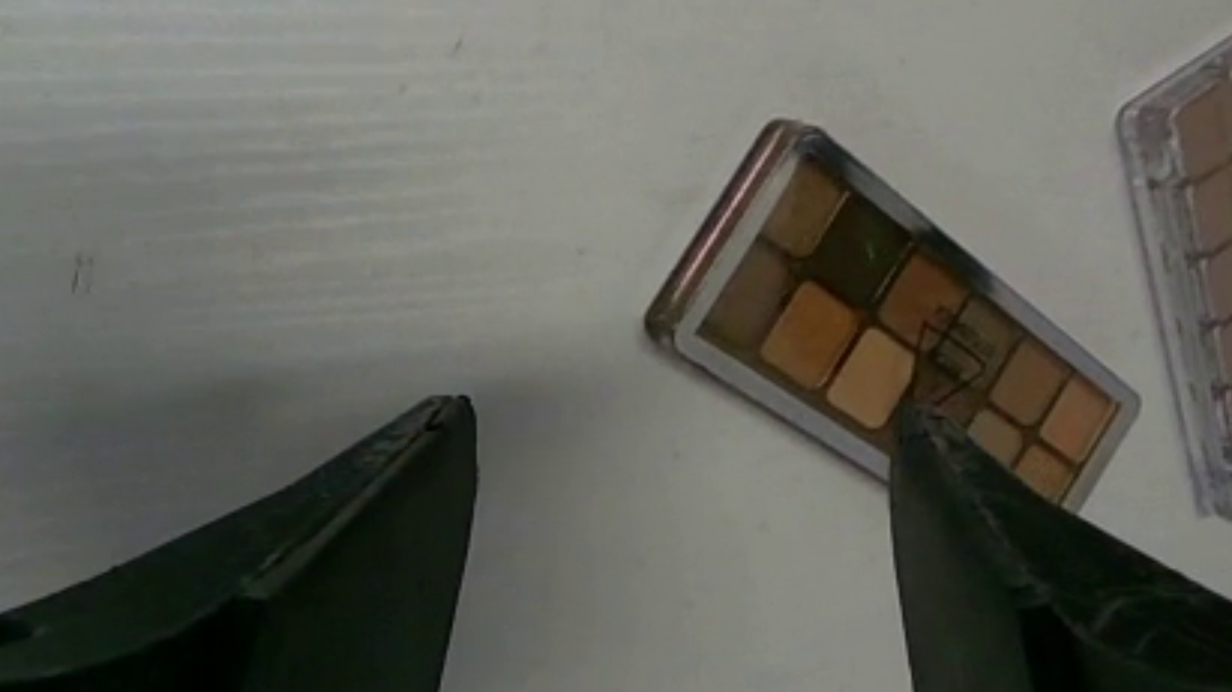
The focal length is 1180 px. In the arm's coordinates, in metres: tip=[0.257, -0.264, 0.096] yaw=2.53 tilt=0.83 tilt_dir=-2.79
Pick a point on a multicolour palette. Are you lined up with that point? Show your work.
Multicolour palette: pixel (819, 298)
Spot straight below the gripper: (467, 300)
Gap right in the picture ~ 0.073 m
Gap up in the picture ~ -0.006 m
Picture right, in the arm's axes = (cos(yaw), sin(yaw)) = (cos(2.53), sin(2.53)) = (-0.819, 0.574)
Picture up, in the arm's axes = (-sin(yaw), cos(yaw)) = (-0.574, -0.819)
Move = gap right * picture right + gap up * picture up = 0.073 * (-0.819, 0.574) + (-0.006) * (-0.574, -0.819) = (-0.056, 0.047) m
Target = tip + move = (0.257, -0.264) + (-0.056, 0.047) = (0.201, -0.217) m
Length of the move = sqrt((-0.056)**2 + 0.047**2) = 0.073 m
Lined up (within 0.02 m)? 0.073 >= 0.02, so no
